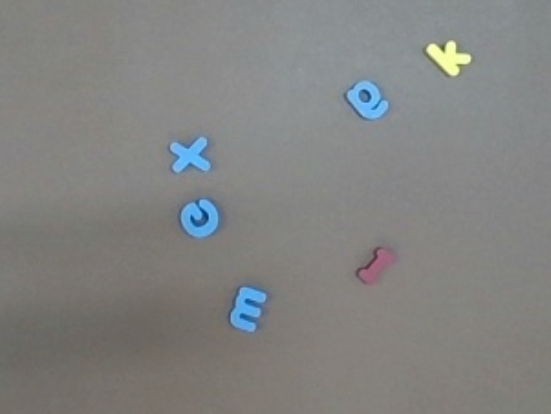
What distance is the spot at column 224, row 10 from the camera at in cm? Answer in JSON.
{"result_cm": 58.3}

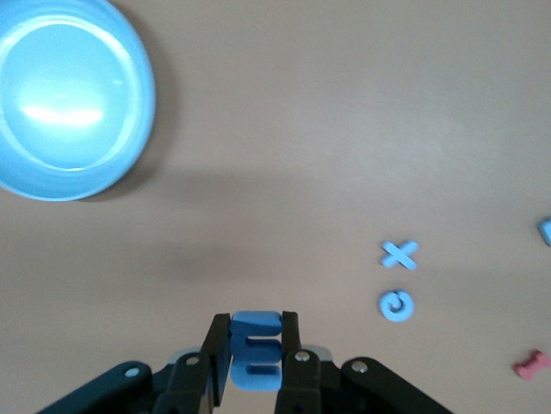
What distance is the spot at column 415, row 339 from the camera at in cm? Answer in JSON.
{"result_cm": 34.7}

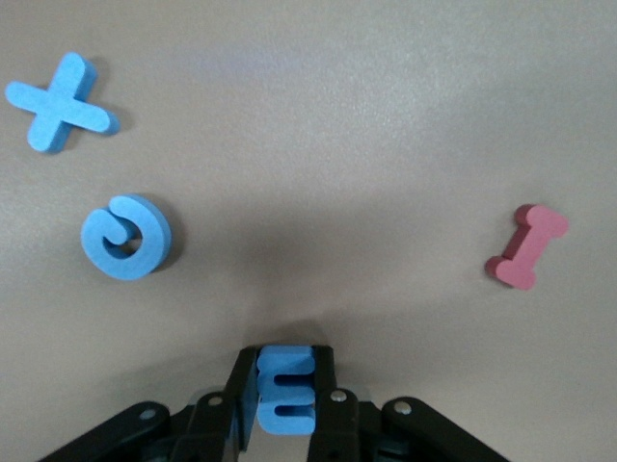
What distance is the spot at column 473, row 94 from the camera at in cm? Answer in JSON.
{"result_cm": 13.9}

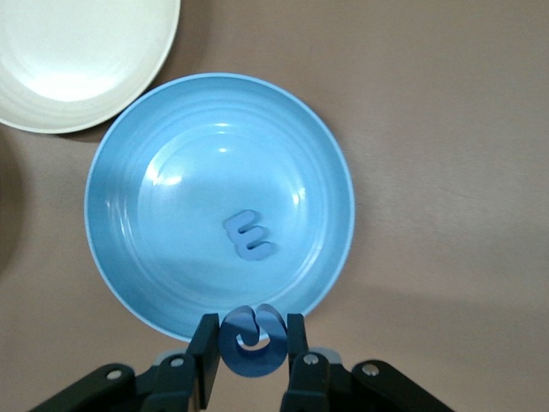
What distance is the spot at column 437, row 347 from the camera at in cm? Answer in JSON.
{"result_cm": 26.7}

